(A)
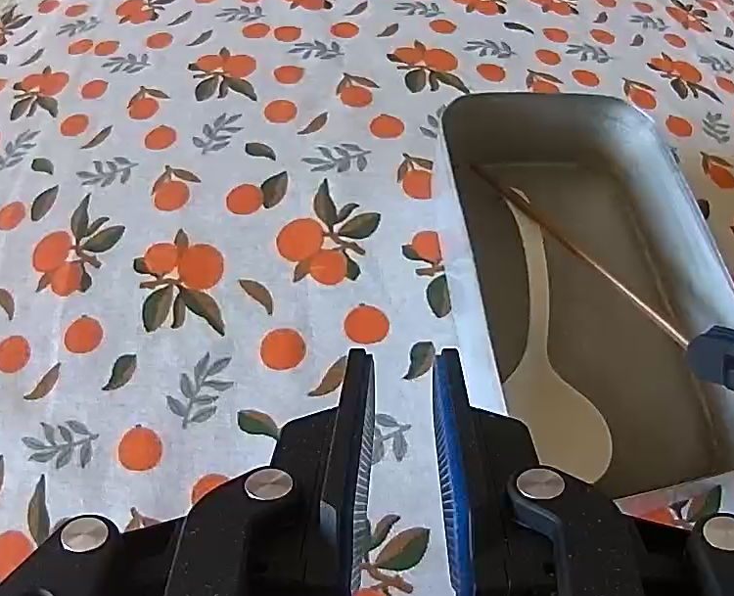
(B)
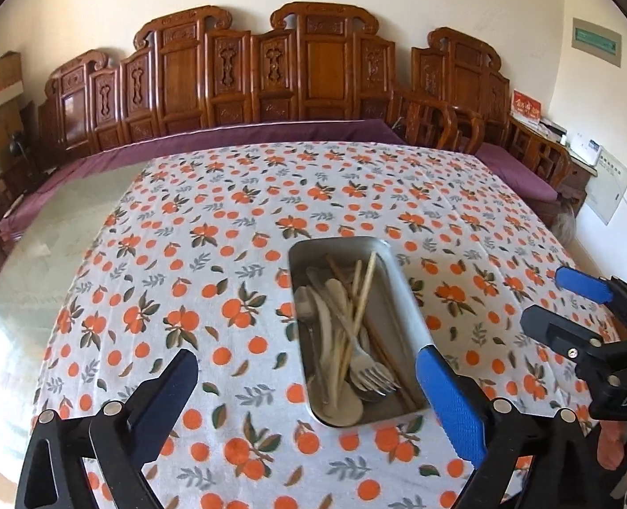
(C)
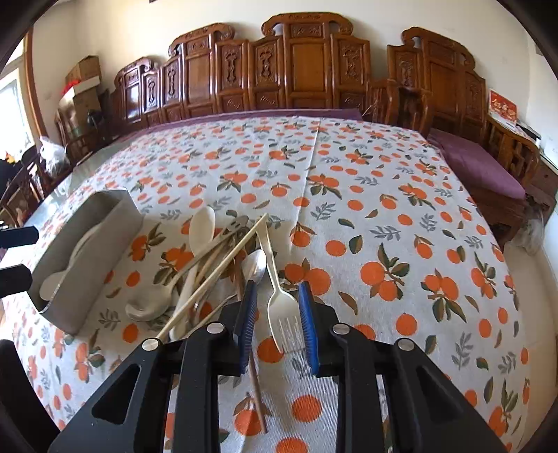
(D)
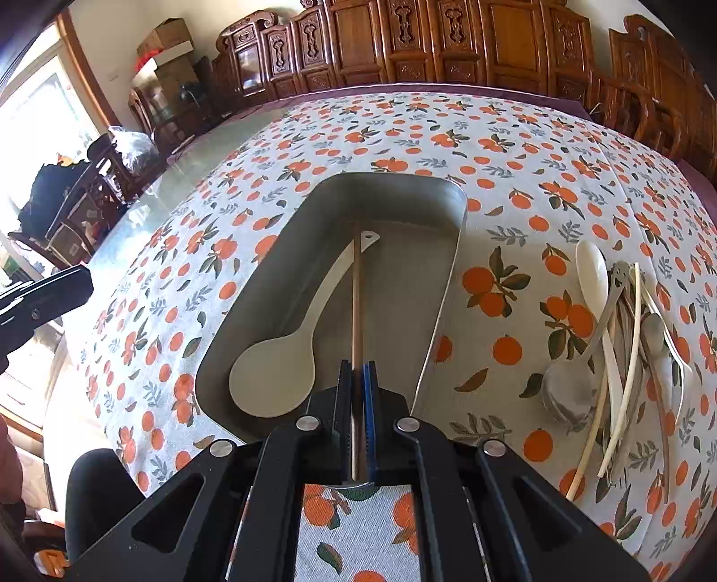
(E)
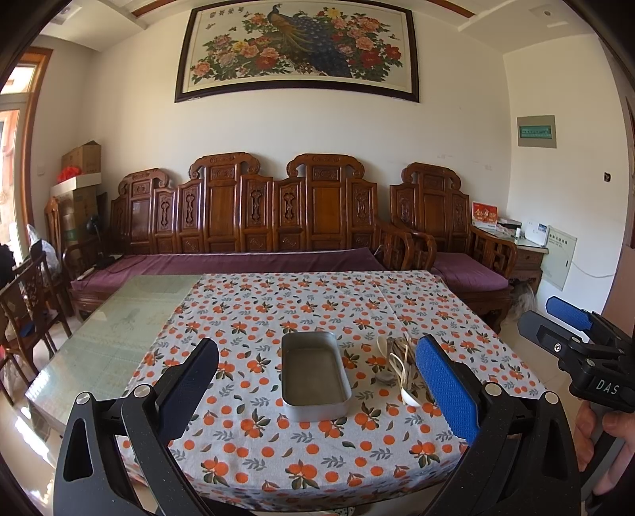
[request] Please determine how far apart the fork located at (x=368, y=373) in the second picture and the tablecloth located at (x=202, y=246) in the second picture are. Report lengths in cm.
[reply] around 29.0 cm
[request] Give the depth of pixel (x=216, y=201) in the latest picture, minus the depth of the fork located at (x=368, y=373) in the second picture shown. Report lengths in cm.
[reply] 128.5 cm
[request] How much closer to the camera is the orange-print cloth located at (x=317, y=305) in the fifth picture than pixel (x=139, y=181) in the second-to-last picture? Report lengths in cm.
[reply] 39.3 cm
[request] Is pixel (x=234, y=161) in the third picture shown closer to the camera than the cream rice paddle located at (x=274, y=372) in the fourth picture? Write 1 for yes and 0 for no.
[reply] 0
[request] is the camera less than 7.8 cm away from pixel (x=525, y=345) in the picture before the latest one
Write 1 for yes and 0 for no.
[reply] 0
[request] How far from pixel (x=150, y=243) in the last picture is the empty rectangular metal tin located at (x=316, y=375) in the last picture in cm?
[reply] around 168.3 cm
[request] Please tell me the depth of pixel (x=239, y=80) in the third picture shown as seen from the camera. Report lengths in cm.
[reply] around 103.6 cm
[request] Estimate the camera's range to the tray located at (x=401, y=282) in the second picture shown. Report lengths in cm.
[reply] around 28.4 cm
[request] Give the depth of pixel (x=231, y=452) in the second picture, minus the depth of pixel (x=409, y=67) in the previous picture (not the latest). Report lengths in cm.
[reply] -67.5 cm
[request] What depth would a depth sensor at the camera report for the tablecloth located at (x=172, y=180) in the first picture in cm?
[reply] around 32.8 cm
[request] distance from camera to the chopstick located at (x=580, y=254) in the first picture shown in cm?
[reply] around 30.6 cm
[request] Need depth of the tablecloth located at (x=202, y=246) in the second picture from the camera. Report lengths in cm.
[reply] around 38.3 cm
